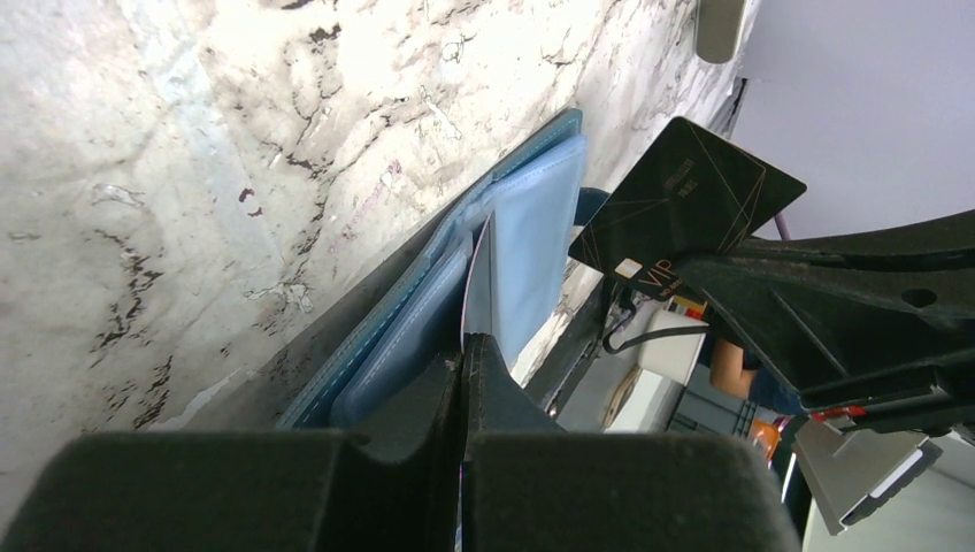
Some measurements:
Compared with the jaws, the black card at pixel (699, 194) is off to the right.
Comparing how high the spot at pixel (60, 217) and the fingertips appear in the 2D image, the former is higher.
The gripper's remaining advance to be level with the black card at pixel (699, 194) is 6.1 cm.
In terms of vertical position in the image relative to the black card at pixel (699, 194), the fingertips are further down.
